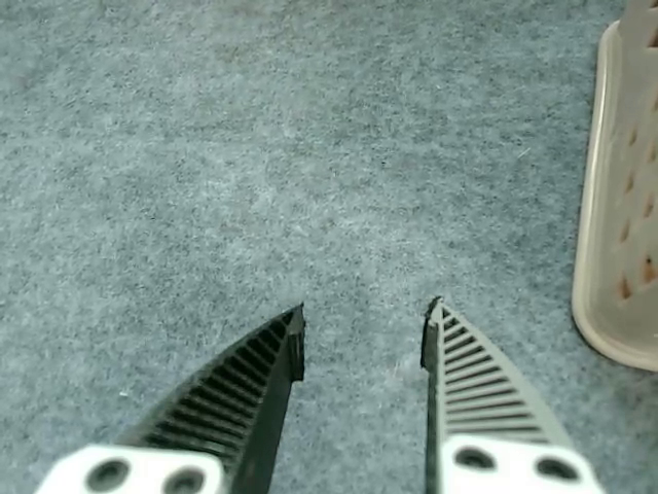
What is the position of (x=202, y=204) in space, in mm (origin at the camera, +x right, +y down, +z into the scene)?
(-54, -18, 199)

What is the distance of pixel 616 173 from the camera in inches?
6.11

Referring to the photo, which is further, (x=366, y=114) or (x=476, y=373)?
(x=366, y=114)

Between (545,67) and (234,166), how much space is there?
13.6 centimetres

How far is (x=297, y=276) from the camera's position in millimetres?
177

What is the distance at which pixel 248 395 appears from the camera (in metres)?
0.097

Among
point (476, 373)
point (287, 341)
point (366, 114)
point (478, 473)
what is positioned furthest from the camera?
point (366, 114)

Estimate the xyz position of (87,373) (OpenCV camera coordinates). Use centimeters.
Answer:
(-9.2, 4.9, 18.0)

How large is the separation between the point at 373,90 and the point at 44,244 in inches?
6.33

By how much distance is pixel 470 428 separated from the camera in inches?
3.22

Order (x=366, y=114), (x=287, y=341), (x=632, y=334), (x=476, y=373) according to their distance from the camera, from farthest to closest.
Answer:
(x=366, y=114), (x=632, y=334), (x=287, y=341), (x=476, y=373)

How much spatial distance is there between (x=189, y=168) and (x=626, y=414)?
0.186 metres

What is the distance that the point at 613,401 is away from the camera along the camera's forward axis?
14.2cm

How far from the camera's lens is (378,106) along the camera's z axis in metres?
0.200

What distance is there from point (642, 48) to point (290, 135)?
132 millimetres

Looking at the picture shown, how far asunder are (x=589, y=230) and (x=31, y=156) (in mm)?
249

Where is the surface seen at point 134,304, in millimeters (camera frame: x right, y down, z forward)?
(-78, 23, 187)

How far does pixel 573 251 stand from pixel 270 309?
0.359ft

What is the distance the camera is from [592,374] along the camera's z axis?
0.146 metres

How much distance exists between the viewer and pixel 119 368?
0.584ft

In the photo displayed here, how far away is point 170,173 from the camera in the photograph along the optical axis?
0.684ft

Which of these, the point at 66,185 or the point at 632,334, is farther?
the point at 66,185

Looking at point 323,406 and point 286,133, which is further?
point 286,133
